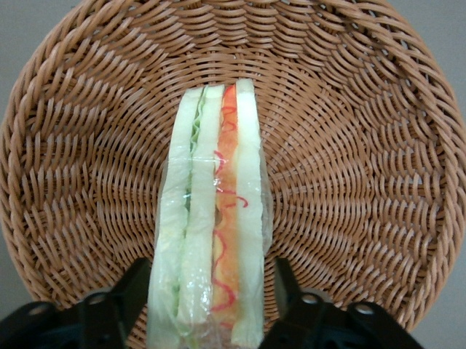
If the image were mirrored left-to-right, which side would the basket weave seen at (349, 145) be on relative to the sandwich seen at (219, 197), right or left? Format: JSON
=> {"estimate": "left"}
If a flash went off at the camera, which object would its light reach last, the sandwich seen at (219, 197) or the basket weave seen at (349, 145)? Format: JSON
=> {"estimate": "the basket weave"}
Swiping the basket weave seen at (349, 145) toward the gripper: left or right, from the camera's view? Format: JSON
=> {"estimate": "left"}
